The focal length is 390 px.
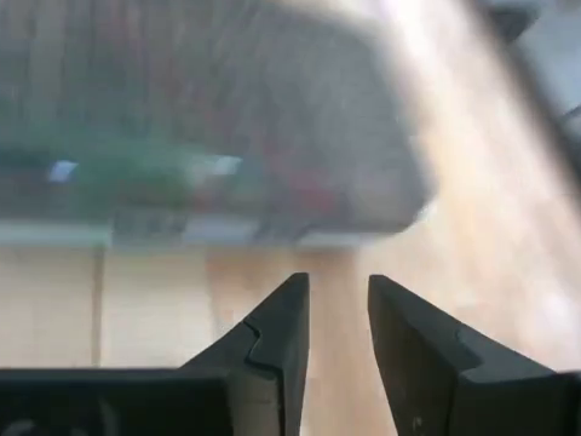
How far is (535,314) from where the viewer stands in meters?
0.264

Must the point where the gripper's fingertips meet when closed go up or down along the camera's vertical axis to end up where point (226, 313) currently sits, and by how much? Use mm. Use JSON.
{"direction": "down", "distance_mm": 23}

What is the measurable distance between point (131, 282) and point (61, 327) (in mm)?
29

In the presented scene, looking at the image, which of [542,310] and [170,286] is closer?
[170,286]

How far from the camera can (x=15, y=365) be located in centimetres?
13.5

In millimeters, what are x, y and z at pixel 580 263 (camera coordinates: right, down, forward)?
(244, 38, 320)

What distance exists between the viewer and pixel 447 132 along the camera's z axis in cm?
32.5

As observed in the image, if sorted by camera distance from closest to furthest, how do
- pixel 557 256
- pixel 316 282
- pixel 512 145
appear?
pixel 316 282
pixel 557 256
pixel 512 145

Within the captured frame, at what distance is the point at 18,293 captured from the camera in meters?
0.145

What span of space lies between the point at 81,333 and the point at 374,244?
0.507 feet

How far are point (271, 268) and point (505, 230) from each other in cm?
20.1

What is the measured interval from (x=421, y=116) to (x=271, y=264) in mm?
200

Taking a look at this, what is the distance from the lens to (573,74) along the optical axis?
10.607ft

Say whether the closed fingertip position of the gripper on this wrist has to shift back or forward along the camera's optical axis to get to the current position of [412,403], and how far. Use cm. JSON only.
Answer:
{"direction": "back", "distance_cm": 3.5}

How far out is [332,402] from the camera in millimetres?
175

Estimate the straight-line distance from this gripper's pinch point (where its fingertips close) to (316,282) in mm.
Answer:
94

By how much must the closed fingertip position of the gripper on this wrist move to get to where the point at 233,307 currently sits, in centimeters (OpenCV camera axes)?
(-4.0, 2.1, 6.8)

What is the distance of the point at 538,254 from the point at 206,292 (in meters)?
0.261

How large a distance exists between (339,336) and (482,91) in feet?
1.067

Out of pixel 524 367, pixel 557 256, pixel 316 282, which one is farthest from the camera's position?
pixel 557 256

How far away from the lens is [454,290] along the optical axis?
9.49 inches

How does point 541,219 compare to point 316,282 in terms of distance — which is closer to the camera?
point 316,282

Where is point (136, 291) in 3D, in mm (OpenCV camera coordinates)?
(-63, 30, 162)

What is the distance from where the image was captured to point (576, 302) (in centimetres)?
29.2

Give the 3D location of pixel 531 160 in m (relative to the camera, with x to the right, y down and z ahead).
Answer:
(0.232, -0.055, 0.367)

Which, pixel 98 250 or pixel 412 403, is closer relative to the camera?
pixel 412 403

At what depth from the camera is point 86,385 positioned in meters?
0.036
